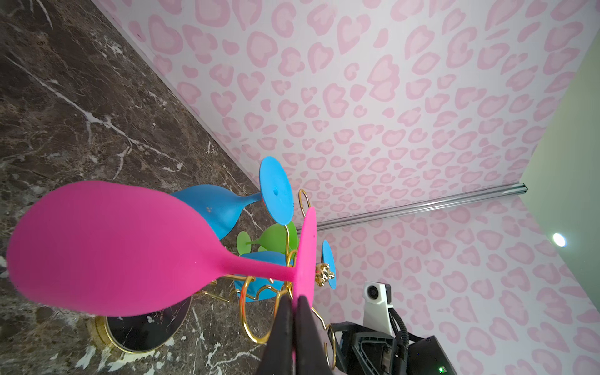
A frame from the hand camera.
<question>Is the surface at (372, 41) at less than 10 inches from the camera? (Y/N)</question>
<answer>N</answer>
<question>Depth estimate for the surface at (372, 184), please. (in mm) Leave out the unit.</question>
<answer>860</answer>
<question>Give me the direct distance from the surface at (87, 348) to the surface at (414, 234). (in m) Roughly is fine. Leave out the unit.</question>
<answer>1.02</answer>
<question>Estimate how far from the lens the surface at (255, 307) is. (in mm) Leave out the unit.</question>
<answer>641</answer>
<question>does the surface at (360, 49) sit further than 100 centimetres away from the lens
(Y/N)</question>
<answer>N</answer>
